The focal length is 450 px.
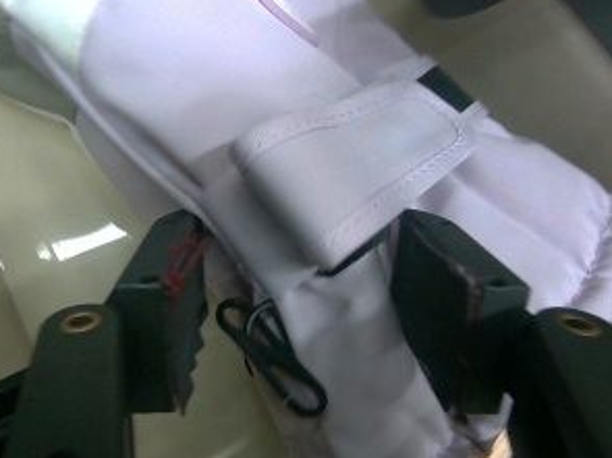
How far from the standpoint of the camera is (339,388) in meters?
0.085

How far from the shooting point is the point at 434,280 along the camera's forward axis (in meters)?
0.077

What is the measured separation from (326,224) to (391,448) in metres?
0.047

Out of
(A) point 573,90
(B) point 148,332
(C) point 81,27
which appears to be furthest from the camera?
(A) point 573,90

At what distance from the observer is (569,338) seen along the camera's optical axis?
6.4cm

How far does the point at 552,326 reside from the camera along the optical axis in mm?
66

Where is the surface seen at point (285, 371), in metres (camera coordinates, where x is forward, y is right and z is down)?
(0.084, -0.004, 0.027)

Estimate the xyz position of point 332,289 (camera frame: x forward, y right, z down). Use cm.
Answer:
(8.4, 0.5, 1.1)

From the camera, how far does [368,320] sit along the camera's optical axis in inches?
3.36

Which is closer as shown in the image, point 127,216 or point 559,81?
point 559,81

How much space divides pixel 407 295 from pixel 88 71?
7.5 centimetres

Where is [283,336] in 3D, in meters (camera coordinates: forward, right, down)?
(0.084, -0.004, 0.020)

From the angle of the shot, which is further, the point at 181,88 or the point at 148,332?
the point at 181,88

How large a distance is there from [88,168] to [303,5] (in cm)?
10.2

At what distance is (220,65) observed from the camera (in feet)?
0.287

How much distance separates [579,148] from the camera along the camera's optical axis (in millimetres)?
148

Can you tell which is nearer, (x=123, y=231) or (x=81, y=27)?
(x=81, y=27)

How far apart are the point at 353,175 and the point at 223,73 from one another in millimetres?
34

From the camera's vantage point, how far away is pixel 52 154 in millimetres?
167

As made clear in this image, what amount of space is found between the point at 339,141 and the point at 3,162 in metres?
0.147

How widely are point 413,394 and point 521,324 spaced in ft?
0.087

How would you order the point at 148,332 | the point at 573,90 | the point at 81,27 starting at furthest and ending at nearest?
the point at 573,90
the point at 81,27
the point at 148,332

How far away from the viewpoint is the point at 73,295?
155 mm
